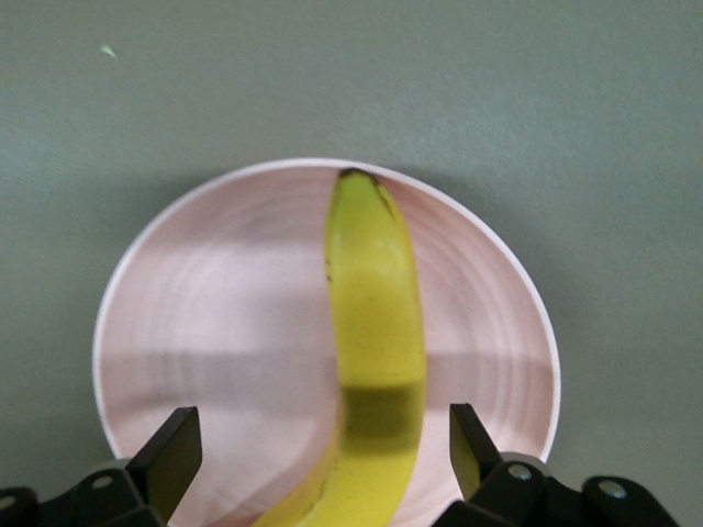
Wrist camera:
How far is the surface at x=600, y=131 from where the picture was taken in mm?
approximately 177mm

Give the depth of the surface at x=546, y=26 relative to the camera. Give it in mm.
approximately 171mm

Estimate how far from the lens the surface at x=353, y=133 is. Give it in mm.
approximately 184mm

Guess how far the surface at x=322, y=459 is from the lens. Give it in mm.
approximately 201mm

